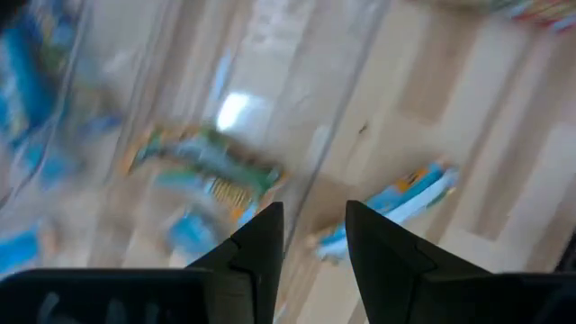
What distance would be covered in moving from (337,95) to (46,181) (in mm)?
281

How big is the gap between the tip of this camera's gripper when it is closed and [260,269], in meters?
0.05

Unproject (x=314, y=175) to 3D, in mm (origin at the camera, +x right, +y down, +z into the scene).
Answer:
(21, 9, 257)

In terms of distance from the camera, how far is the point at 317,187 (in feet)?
0.85

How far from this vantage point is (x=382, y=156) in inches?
9.86

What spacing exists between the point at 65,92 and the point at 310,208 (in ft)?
0.80

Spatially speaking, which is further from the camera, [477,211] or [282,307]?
[282,307]

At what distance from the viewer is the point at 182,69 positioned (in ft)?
0.85

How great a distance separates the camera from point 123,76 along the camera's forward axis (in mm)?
263

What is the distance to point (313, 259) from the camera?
266mm

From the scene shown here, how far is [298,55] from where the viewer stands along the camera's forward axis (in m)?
0.25

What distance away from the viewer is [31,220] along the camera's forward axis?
0.29 metres

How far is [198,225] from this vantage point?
10.00 inches

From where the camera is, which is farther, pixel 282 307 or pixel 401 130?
pixel 282 307

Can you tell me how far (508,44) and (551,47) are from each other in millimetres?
32

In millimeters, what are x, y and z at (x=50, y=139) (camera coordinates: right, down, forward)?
(-214, -22, 257)

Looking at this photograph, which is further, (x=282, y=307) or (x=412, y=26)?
(x=282, y=307)

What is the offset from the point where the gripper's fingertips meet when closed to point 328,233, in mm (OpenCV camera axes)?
(24, 41, 145)

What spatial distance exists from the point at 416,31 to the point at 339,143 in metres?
0.11

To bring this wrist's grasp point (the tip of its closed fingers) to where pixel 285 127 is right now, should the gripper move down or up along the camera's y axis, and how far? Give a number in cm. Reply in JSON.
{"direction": "up", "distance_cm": 5.2}

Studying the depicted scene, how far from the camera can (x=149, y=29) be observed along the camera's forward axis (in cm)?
25.7

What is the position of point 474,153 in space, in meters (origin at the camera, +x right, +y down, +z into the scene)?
(0.155, -0.010, 0.244)

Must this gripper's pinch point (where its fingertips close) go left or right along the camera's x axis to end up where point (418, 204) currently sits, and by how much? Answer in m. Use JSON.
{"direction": "right", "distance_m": 0.092}

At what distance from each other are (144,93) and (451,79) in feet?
0.88

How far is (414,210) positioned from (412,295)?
7.38 inches
